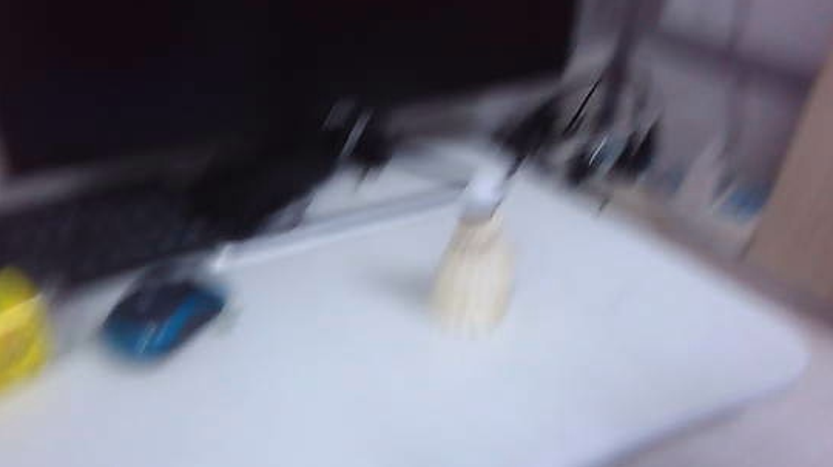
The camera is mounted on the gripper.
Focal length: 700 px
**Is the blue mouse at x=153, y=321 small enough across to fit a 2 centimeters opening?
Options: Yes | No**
No

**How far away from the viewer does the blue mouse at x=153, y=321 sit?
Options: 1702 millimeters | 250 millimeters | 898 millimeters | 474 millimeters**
474 millimeters

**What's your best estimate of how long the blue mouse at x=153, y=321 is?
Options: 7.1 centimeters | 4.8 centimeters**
7.1 centimeters

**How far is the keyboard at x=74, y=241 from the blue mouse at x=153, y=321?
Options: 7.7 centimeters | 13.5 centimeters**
13.5 centimeters

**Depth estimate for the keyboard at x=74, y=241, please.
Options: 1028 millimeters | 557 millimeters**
557 millimeters

